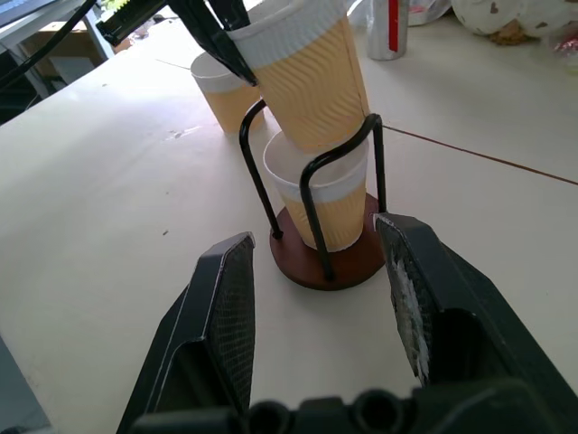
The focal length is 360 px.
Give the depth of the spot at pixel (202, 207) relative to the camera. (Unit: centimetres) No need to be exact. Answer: about 37 centimetres
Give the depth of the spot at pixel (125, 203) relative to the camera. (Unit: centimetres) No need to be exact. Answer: about 40 centimetres
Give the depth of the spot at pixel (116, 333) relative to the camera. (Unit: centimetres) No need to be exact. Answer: about 29 centimetres
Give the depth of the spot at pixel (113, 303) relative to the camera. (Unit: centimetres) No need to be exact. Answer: about 31 centimetres
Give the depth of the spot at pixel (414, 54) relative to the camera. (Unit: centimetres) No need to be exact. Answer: about 48 centimetres
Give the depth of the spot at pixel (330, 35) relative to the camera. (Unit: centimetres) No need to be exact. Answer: about 17 centimetres
